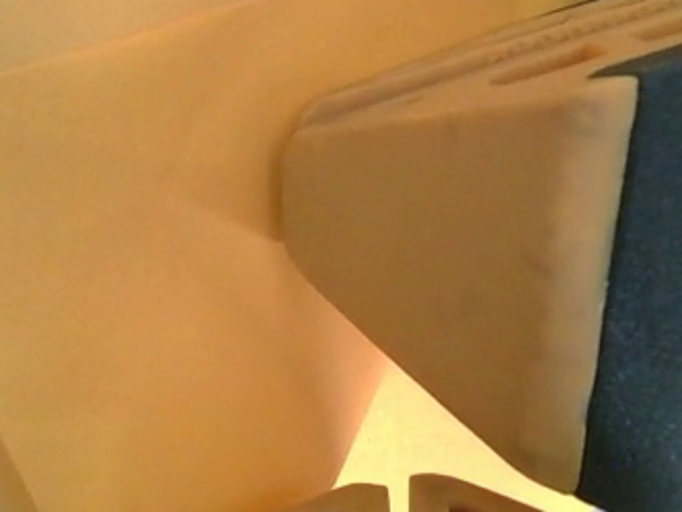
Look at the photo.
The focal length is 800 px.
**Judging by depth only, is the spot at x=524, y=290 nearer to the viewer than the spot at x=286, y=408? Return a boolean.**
True

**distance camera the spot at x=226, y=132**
0.083 metres.

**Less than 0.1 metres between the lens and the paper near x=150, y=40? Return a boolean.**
True

